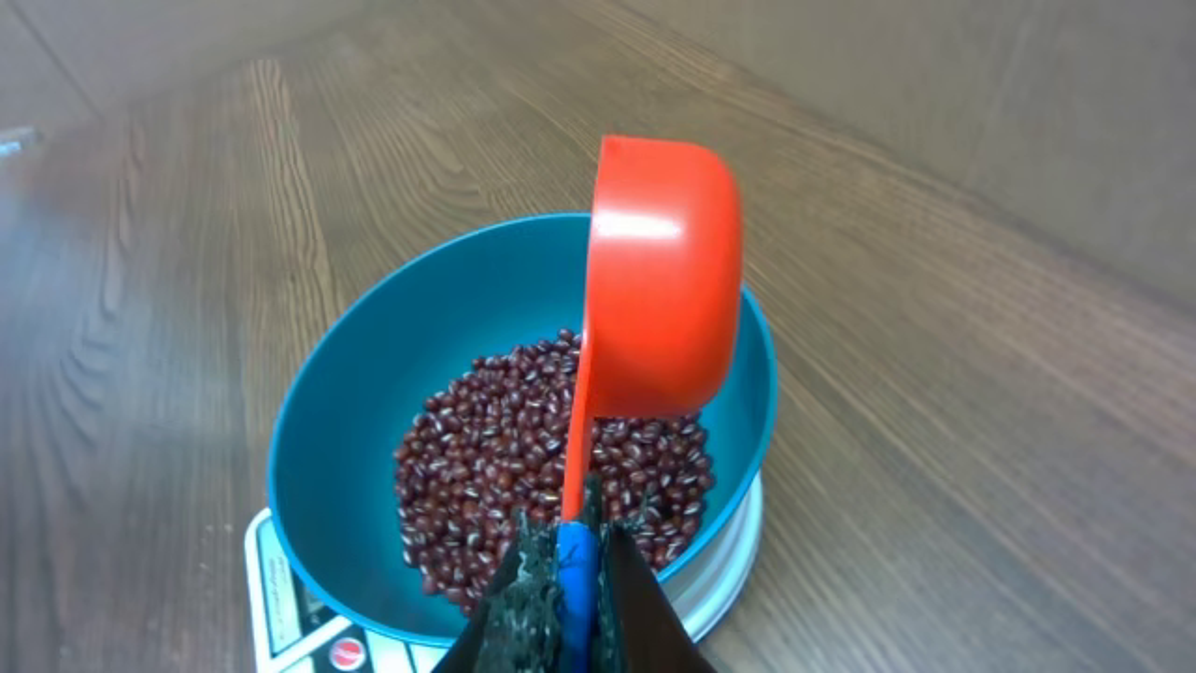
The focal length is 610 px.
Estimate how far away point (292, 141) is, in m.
0.60
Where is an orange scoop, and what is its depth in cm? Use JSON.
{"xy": [666, 230], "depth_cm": 10.6}
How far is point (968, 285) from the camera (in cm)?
32.0
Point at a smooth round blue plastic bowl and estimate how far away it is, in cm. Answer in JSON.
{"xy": [483, 296], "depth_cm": 26.9}
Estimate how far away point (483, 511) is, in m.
0.22
